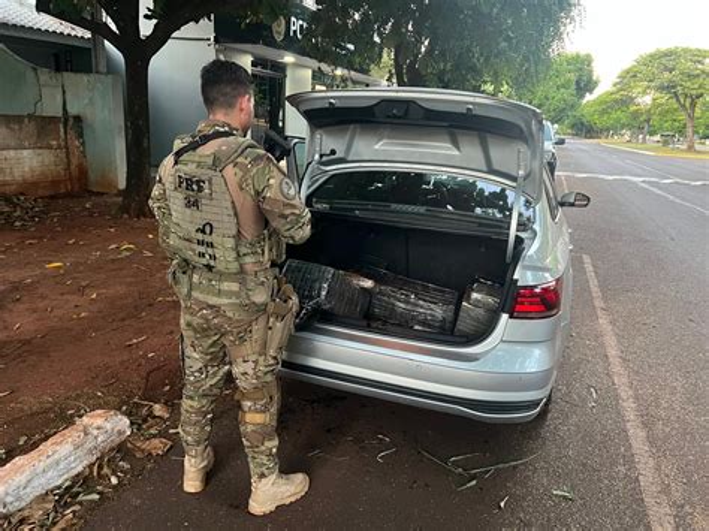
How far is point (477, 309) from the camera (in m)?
2.979
